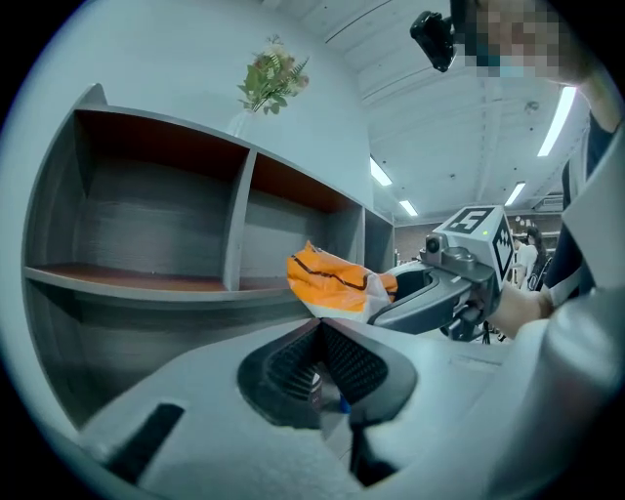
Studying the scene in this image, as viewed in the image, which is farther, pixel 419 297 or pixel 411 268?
pixel 411 268

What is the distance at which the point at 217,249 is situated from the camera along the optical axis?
0.267 m

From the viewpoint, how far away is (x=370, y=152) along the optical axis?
80.82 inches

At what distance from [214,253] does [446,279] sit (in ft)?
1.191

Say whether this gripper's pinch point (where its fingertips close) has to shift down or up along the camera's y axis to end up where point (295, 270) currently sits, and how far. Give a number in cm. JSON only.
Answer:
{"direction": "up", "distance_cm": 3.0}

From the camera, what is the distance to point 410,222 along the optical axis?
13.897 feet

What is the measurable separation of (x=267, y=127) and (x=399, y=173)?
298.8 cm

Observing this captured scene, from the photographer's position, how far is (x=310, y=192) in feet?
1.099

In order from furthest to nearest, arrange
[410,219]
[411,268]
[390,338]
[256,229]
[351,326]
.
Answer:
[410,219] > [256,229] > [411,268] > [351,326] > [390,338]

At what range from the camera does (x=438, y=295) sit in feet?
0.332

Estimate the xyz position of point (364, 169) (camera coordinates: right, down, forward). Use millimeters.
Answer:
(267, -422, 702)

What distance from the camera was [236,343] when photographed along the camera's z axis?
0.213 feet

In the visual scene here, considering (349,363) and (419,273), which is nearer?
(349,363)

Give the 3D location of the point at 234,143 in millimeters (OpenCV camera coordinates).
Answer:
(-115, -154, 172)

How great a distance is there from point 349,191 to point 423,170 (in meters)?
2.775

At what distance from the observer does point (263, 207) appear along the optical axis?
1.098ft

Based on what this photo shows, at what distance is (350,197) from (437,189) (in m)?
3.797

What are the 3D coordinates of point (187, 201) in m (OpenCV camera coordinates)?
(-0.245, -0.092, 0.225)

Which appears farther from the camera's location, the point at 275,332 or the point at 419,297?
the point at 419,297

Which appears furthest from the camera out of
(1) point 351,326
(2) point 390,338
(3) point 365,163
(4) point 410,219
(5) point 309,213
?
(4) point 410,219

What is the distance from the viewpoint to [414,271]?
15.5 cm

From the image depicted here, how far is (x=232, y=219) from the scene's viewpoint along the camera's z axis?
0.195 m

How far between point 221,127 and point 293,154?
0.210 metres

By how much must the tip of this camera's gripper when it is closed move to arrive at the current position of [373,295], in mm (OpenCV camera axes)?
(45, -12, 14)

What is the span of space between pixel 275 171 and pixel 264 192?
99 millimetres

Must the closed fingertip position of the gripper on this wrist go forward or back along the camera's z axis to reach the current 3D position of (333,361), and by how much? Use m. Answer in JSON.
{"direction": "back", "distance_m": 0.023}

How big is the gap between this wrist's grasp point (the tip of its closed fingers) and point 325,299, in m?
0.025
